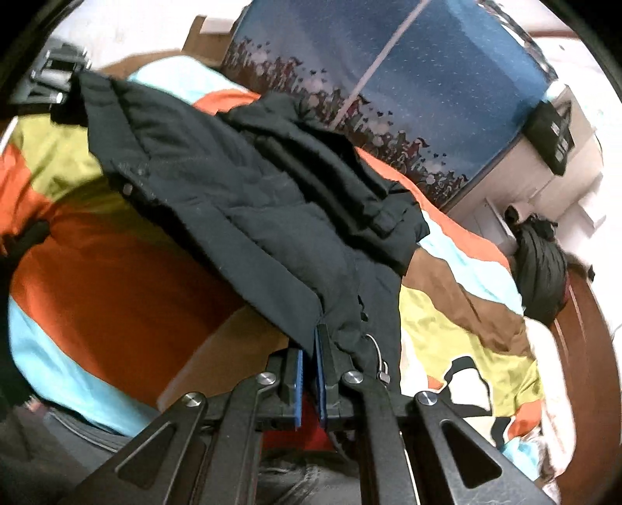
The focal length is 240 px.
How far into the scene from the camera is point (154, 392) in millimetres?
161

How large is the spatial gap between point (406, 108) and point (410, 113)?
0.03 m

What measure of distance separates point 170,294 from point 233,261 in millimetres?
163

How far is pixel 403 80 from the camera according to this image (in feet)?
2.54

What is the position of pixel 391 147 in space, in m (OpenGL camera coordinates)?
(0.413, 0.602, -1.029)

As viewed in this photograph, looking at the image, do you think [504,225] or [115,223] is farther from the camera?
[504,225]

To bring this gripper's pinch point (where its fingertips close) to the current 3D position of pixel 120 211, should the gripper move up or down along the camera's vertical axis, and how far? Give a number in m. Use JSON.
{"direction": "up", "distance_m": 0.113}

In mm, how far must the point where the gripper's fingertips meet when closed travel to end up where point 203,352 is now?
136

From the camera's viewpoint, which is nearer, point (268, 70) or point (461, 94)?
point (461, 94)

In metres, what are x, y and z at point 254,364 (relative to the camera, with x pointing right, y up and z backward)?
(-0.053, -0.095, -0.218)

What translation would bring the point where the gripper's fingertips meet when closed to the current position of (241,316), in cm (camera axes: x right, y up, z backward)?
(-7.3, -1.5, -11.6)

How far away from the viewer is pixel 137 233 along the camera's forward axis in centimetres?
23.6

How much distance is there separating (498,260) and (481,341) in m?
0.34

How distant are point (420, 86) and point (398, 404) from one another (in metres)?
1.24

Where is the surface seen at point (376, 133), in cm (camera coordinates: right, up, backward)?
(32.9, 65.6, -99.6)

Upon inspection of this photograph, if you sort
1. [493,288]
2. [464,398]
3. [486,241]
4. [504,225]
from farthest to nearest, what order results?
[504,225]
[486,241]
[493,288]
[464,398]

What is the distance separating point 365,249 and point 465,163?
1124 millimetres

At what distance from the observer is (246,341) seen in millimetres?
230

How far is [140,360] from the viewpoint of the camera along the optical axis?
16.7 centimetres

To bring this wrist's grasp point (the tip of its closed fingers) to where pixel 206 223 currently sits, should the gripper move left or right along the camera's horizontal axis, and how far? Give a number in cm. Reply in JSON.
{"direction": "left", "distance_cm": 4.8}

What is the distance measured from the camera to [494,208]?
39.68 inches

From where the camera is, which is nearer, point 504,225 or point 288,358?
point 288,358

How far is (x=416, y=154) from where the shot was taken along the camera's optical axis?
102.3 cm

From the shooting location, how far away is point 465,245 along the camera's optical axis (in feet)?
2.25

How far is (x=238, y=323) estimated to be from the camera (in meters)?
0.24

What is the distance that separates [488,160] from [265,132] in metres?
1.29

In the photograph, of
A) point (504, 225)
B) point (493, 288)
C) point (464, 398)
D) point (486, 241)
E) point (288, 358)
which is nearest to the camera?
point (288, 358)
